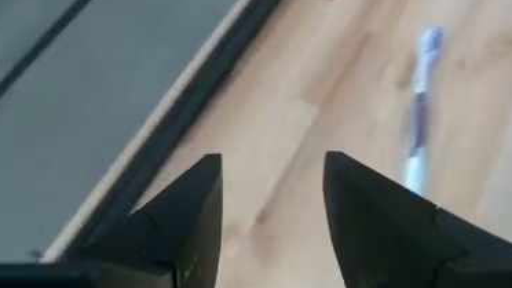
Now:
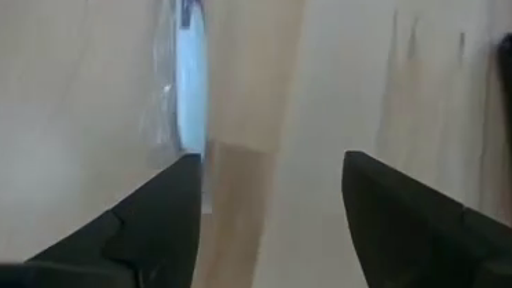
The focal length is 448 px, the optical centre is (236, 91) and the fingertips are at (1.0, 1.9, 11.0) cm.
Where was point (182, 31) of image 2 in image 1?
[410, 157]
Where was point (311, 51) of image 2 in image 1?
[499, 182]
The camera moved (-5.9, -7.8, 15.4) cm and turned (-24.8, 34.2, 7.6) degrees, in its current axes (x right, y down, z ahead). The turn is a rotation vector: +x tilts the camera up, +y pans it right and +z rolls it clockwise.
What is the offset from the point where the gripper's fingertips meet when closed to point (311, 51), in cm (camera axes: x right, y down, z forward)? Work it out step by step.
In image 1: (499, 182)
Lens distortion: small
With the camera's turn undone = (499, 182) rotated by (24.8, -34.2, -7.6) degrees = (201, -34)
Parallax in x = 201 − 311 = -110 px
Pixels from centre = 201 − 236 = -35 px
Depth = (focal length × move right − pixels from centre × move ahead) ÷ parallax = (448 × (-5.9) − (-35) × 15.4) ÷ (-110) = (-2643.2 − (-539)) ÷ (-110) = -2104.2 ÷ (-110) = 19.1 cm
Right of the camera = (x − centre x) × depth ÷ focal length = (311 − 236) × 19.1 ÷ 448 = 3.2 cm
Down from the camera = (y − centre y) × depth ÷ focal length = (51 − 91) × 19.1 ÷ 448 = -1.7 cm
From the fingertips = (right, down, depth) − fingertips = (3.2, -1.7, 19.1) − (1.0, 1.9, 11.0) = (2.2, -3.6, 8.1) cm
Would the fingertips close on that exact spot? no
